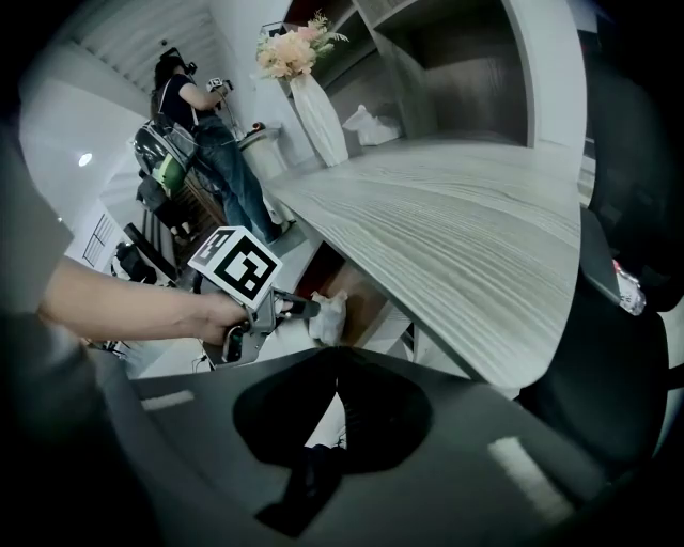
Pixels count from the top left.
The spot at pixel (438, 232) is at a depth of 7.9 centimeters.
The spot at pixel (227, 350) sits 16.7 centimeters from the camera.
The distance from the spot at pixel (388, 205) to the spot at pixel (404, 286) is 7.7 centimeters.
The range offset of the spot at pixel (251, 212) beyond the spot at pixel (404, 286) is 108.1 centimeters.
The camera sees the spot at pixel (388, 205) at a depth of 11.8 centimeters.
